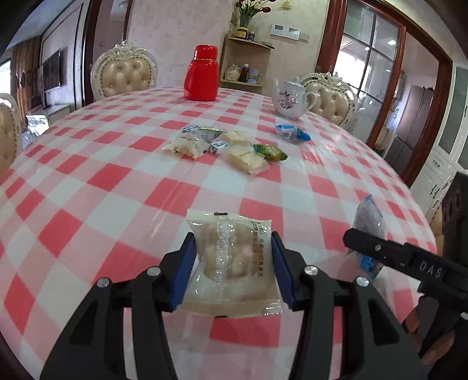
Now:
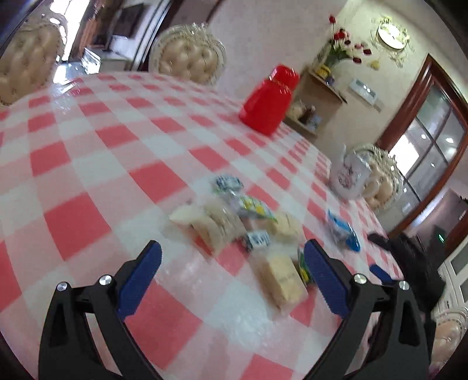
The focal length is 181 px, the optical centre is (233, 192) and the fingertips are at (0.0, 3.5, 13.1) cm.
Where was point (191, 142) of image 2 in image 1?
[158, 122]
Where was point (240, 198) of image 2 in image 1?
[199, 129]
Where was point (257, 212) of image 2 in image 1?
[212, 129]
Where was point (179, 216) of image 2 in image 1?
[166, 147]
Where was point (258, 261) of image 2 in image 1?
[224, 155]
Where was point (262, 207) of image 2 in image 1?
[215, 128]
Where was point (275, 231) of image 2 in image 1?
[229, 139]
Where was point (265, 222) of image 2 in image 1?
[220, 136]
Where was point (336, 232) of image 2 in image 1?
[285, 133]
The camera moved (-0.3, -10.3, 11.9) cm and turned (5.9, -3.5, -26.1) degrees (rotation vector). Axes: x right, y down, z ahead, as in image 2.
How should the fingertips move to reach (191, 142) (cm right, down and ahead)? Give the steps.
In image 1: (158, 122)
Lens distortion: too large to triangulate
Estimated depth ≈ 30.5 cm
Right of the camera ≈ -7.4 cm
Down from the camera ≈ -8.8 cm
From the fingertips = (right, down, depth) − fingertips = (-7.4, -8.8, 30.5) − (0.0, 3.5, 13.1) = (-7.4, -12.3, 17.4) cm
Between the fingers? no
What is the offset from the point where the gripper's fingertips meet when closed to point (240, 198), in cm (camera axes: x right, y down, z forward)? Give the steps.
In image 1: (199, 129)
Lens distortion: too large to triangulate
Estimated depth ≈ 20.7 cm
Right of the camera = (x − centre x) × depth ÷ focal length = (240 − 233) × 20.7 ÷ 181 = 0.8 cm
Down from the camera = (y − centre y) × depth ÷ focal length = (198 − 192) × 20.7 ÷ 181 = 0.7 cm
From the fingertips = (right, down, depth) − fingertips = (0.8, 0.7, 20.7) − (0.0, 3.5, 13.1) = (0.8, -2.8, 7.6) cm
Between the fingers? no
